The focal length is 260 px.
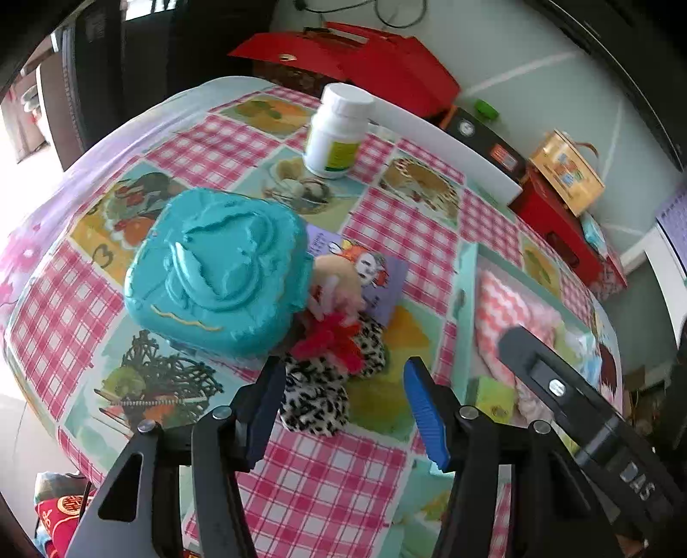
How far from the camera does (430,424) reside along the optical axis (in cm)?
7.4

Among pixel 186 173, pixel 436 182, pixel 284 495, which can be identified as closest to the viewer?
pixel 284 495

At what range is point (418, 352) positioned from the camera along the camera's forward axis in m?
0.20

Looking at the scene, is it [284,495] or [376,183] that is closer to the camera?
[284,495]

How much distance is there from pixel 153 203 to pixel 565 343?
519 millimetres

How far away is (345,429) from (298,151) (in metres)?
0.29

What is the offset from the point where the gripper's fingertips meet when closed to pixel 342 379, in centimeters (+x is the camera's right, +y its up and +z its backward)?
(0.0, -1.9, -3.3)

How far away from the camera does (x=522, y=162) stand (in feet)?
1.22

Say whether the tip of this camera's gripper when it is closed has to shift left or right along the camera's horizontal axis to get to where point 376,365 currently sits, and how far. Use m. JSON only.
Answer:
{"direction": "right", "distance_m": 0.023}

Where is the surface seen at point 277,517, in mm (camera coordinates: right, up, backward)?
(-41, -140, -118)

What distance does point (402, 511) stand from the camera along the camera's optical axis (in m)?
0.14

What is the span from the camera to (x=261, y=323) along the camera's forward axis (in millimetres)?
96

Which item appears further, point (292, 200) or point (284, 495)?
point (292, 200)

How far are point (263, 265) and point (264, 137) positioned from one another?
10.03 inches

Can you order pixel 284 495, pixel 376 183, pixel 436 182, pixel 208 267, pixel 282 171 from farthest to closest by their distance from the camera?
1. pixel 436 182
2. pixel 376 183
3. pixel 282 171
4. pixel 284 495
5. pixel 208 267

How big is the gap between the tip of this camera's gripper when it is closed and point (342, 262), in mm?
68

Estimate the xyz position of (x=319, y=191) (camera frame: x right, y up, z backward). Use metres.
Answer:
(-0.024, 0.109, -0.260)

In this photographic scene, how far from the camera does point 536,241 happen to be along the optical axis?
1.207ft

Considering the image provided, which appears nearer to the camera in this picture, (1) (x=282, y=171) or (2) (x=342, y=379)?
(2) (x=342, y=379)

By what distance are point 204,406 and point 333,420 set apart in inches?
3.32

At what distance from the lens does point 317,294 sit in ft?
0.44

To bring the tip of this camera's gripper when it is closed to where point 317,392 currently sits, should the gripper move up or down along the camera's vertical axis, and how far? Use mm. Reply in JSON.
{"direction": "down", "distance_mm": 20}

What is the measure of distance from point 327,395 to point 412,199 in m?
0.25

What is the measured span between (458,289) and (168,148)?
1.173 feet

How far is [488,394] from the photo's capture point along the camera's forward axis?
176 millimetres

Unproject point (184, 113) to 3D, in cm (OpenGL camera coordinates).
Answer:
(-22.1, 25.6, -25.5)

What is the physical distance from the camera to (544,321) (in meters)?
0.22
